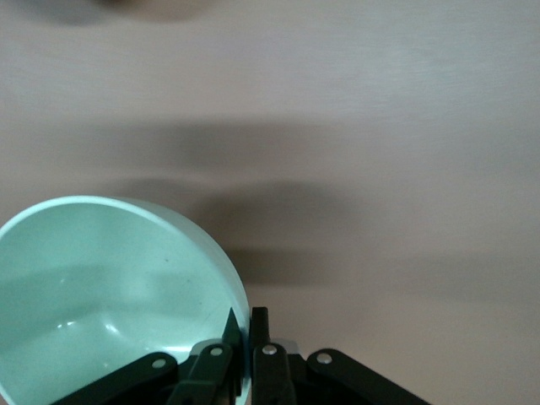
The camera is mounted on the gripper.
**Need depth of the green bowl at (110, 286) from the camera.**
0.180 meters

**Tell me how far into the scene point (330, 321) sits, measured from the camera.**
0.236 meters

**How far is the green bowl at (110, 286) from point (121, 254)?**
0.020 meters

**Could you estimate how far point (227, 87) is from the camera?**
0.201 meters

**For this image, determine the depth of point (308, 118).**
0.201 meters

**What's the camera's distance to point (121, 254)?**
0.176 meters

**distance camera point (364, 306)**
0.230 meters

